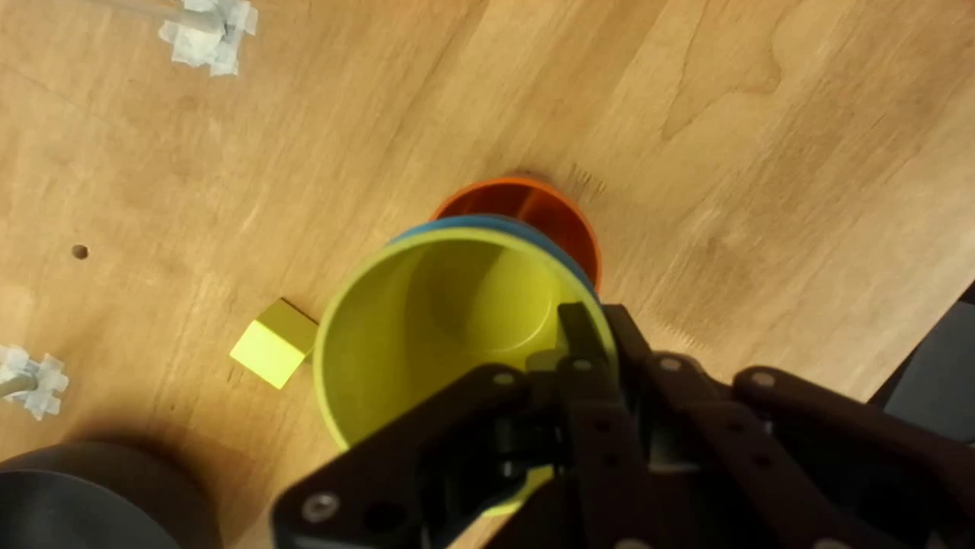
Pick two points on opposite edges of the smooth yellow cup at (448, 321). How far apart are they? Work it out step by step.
True span: about 7.7 cm
Edges: (313, 361), (582, 283)
Span in pixels = sqrt((582 - 313)^2 + (361 - 283)^2) = 280 px
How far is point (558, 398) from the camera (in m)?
0.112
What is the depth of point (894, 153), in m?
0.290
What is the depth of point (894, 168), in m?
0.292
